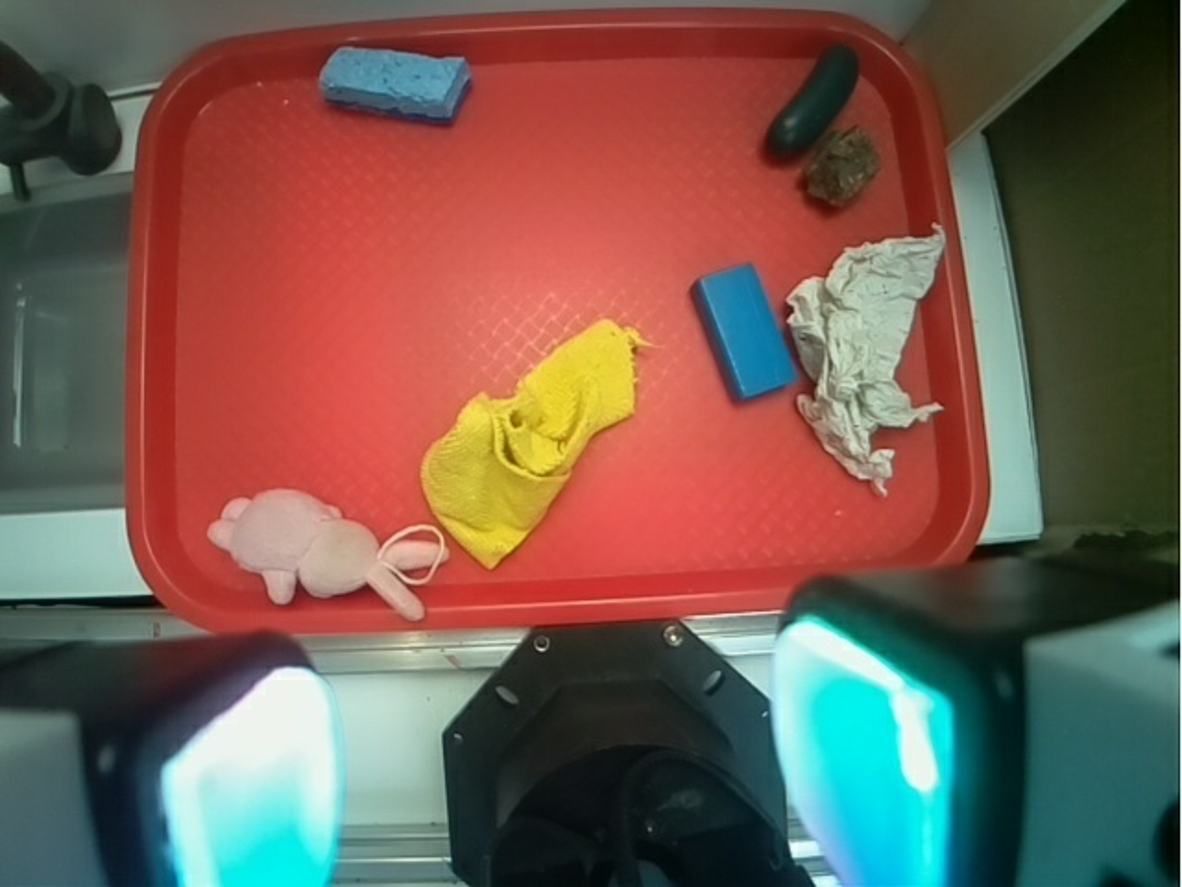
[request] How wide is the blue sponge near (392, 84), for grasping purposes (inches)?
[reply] About 1.2 inches across.
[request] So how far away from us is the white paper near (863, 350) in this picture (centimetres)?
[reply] I'd say 29.8 centimetres.
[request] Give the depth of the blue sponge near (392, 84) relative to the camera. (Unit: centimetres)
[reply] The camera is 30.0 centimetres from the blue sponge near (392, 84).
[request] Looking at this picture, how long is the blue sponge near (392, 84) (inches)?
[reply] 3.0 inches end to end.
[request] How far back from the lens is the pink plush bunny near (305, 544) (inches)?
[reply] 10.8 inches, roughly.
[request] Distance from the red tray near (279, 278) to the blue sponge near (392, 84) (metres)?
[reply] They're about 0.114 metres apart.
